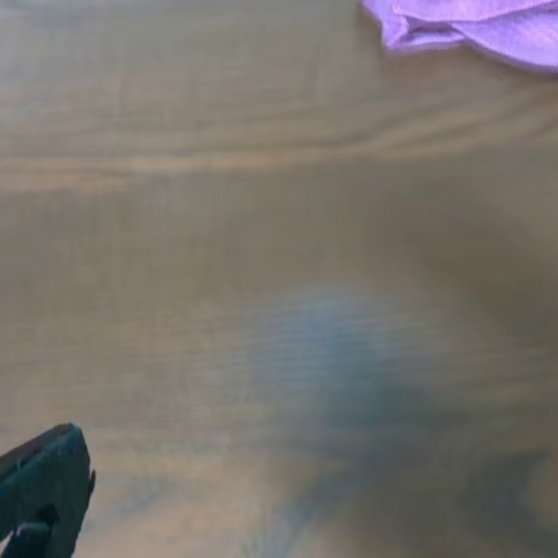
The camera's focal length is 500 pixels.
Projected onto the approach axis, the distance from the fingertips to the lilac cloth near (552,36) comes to 32.0 centimeters.
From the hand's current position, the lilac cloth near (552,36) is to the right.
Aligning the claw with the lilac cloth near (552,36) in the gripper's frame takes 16.0 centimeters right and 7.9 centimeters up.
